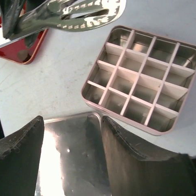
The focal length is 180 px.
how far r the fingers from the divided tin at 143,77
Use mm. A rough figure will do. Format: JSON
Answer:
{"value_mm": 247}
Is the flat metal lid at 73,159 left or right of the gripper, and by how much (mm)? A rough figure will do. Format: JSON Positive means right.
Answer:
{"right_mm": 3}
By how much should the gripper move forward to bring its tips level with the flat metal lid at 73,159 (mm)? A rough figure will do. Format: JSON
Answer:
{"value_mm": 59}
